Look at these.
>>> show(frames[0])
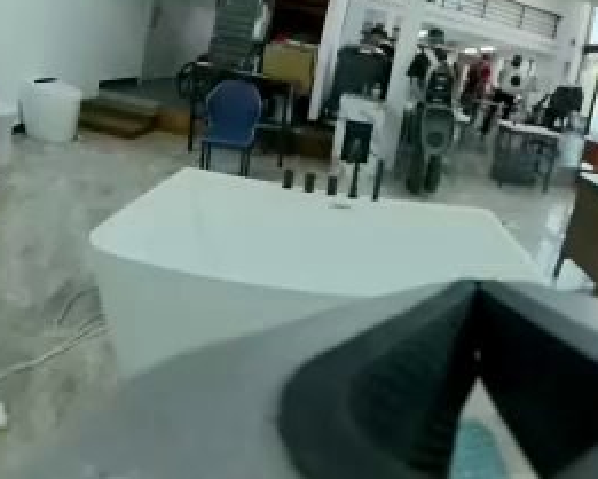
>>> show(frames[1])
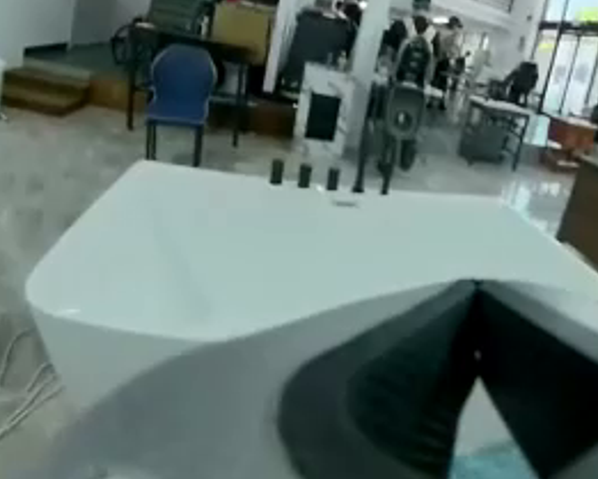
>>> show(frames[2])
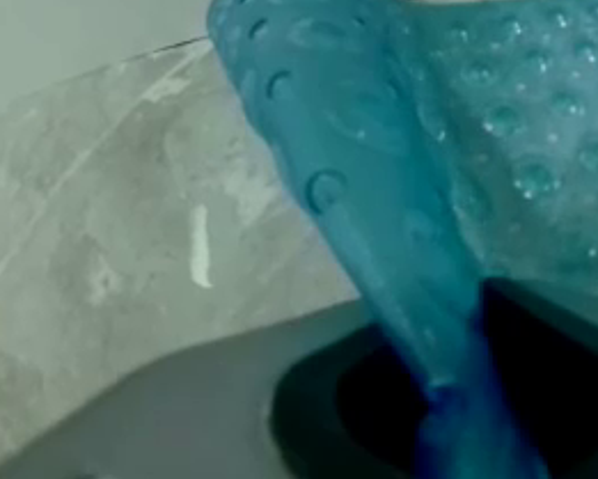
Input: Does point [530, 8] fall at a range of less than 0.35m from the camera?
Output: yes
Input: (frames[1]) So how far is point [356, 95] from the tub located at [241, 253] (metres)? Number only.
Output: 2.86
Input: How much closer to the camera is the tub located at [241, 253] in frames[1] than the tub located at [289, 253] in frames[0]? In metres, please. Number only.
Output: 0.26
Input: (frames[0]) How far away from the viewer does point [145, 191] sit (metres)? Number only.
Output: 2.85
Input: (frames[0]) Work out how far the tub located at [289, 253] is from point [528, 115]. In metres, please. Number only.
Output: 4.34
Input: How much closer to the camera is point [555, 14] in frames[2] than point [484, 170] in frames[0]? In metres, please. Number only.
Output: 3.87
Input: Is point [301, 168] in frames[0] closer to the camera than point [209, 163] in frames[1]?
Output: no
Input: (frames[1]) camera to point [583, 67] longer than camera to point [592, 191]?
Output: yes
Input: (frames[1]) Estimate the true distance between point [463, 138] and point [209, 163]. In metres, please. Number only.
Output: 2.85
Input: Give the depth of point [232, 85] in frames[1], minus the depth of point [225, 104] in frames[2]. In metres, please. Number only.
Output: 3.42
